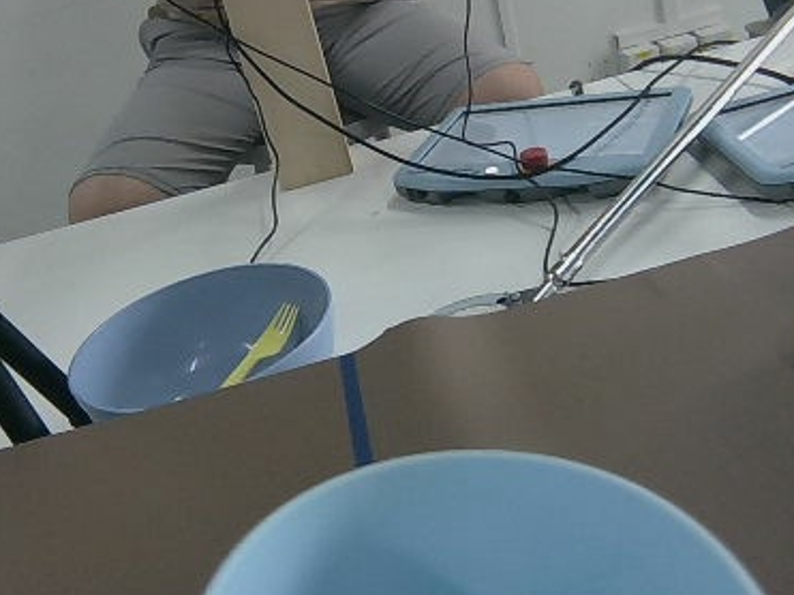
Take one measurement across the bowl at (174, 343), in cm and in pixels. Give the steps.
True span ≈ 19.3 cm
Opposite edges: (69, 371), (331, 297)
Span in pixels = √((331 − 69)² + (371 − 297)²) = 272 px
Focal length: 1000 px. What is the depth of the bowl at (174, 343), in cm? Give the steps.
Depth = focal length × true span / span in pixels = 1000 × 19.3 / 272 = 71.0 cm
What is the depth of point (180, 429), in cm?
59.8
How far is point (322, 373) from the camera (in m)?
0.617
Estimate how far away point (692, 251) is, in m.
0.852
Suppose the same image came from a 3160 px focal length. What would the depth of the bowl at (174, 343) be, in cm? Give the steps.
Depth = focal length × true span / span in pixels = 3160 × 19.3 / 272 = 224.2 cm
